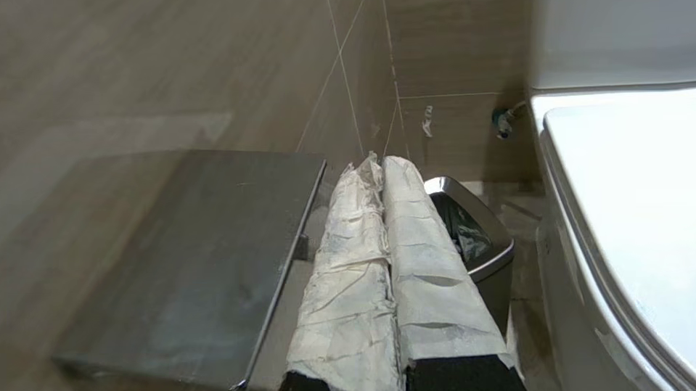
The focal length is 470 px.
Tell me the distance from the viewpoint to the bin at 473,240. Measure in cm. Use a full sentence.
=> The bin at 473,240 lies at roughly 84.1 centimetres from the camera.
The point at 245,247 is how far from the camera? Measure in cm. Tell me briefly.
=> The scene depth at the point at 245,247 is 25.9 centimetres.
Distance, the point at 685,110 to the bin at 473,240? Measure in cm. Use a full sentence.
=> Taking depth into account, the point at 685,110 and the bin at 473,240 are 36.1 centimetres apart.
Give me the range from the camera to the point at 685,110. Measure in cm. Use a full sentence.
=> The point at 685,110 has a depth from the camera of 64.3 centimetres.
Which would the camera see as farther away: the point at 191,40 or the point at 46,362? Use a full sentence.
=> Given the point at 191,40 and the point at 46,362, the farther one from the lens is the point at 191,40.
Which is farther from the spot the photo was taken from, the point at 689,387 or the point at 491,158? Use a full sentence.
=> Of the point at 689,387 and the point at 491,158, the one with the larger depth is the point at 491,158.
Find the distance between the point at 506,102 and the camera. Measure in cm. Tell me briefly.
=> The point at 506,102 is at a depth of 111.2 centimetres.
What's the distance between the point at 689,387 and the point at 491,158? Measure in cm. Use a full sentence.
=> The point at 689,387 and the point at 491,158 sit about 86.5 centimetres from each other.
